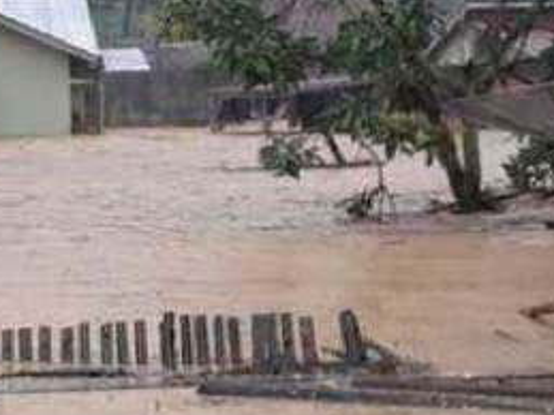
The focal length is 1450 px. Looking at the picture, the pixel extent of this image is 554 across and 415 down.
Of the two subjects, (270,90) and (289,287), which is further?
(270,90)

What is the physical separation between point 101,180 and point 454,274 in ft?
40.2

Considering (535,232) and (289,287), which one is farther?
(535,232)

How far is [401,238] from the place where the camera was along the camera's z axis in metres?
15.0

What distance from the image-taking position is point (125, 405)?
720 cm

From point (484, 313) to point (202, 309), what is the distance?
2.11 metres

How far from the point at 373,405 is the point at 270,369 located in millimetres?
834

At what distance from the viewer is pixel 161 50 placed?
48749mm

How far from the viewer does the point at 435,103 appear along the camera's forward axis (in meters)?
16.0

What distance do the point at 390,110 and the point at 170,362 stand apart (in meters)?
8.25

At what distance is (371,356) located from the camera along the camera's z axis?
8.03 metres

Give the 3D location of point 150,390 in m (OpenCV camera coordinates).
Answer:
(-0.65, 0.95, 7.47)

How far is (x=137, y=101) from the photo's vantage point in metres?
46.4

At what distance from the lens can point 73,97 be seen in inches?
1653

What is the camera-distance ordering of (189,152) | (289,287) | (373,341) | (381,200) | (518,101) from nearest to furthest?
(373,341)
(289,287)
(518,101)
(381,200)
(189,152)

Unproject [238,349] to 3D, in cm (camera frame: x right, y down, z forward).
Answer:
(-21, 78, 797)

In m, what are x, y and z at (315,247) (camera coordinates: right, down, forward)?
(0.38, 0.40, 14.50)

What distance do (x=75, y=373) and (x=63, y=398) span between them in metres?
0.54

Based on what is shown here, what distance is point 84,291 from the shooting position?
38.4 ft

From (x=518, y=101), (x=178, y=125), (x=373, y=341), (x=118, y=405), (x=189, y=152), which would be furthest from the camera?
(x=178, y=125)

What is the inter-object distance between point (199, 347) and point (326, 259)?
219 inches

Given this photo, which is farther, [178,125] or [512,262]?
[178,125]

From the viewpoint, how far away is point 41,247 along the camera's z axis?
14.6 metres
